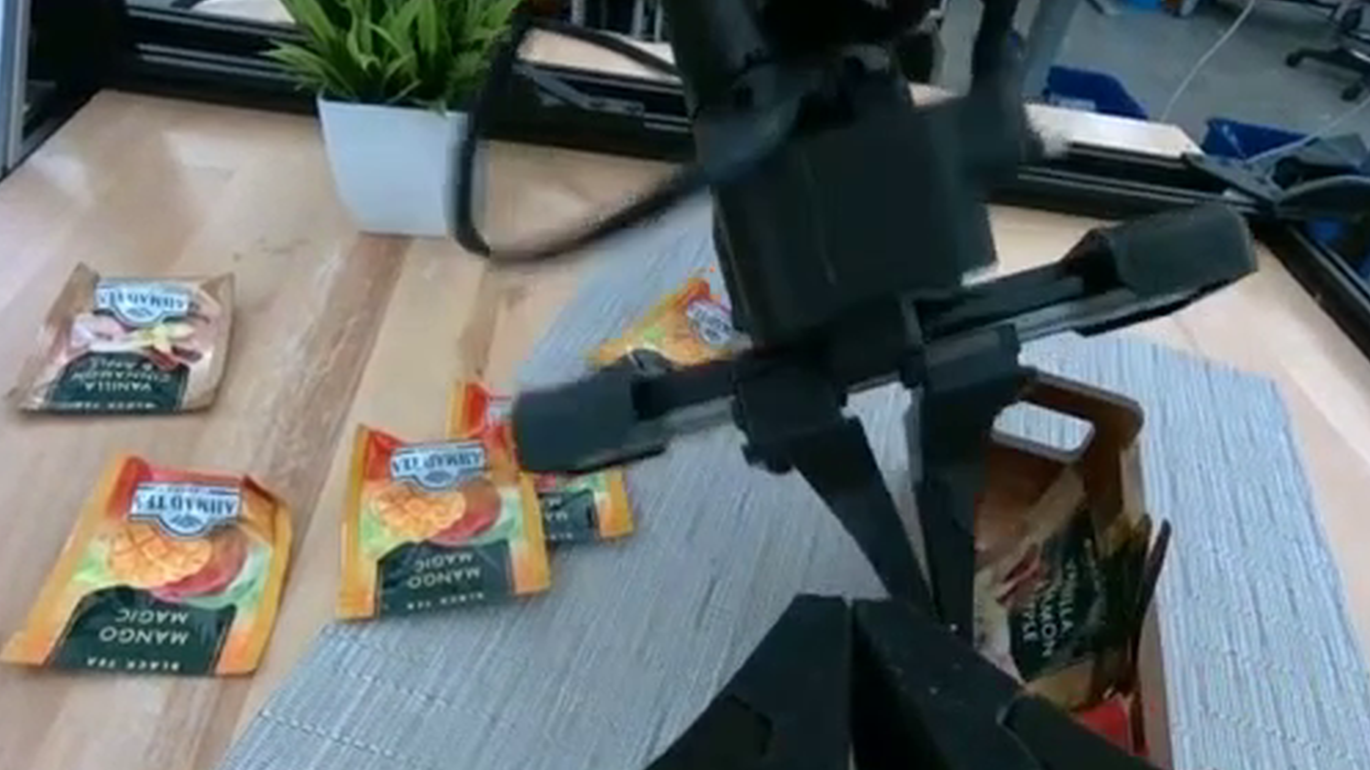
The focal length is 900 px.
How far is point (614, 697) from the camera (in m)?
0.279
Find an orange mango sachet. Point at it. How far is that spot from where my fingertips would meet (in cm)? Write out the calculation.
Where the fingertips would meet: pixel (846, 616), depth ≈ 10.9 cm
Orange mango sachet: pixel (155, 562), depth ≈ 27.6 cm
Forward = object depth − fingertip depth = 27.6 − 10.9 = 16.7 cm
Right of the fingertips ≈ -19.9 cm
Down from the fingertips ≈ 1.2 cm
Total distance = √(forward² + right² + down²) = √(16.7² + (-19.9)² + 1.2²) = 26.0 cm
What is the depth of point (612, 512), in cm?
32.6
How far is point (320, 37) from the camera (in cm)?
36.1
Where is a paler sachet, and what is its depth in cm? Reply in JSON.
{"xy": [133, 336], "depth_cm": 34.6}
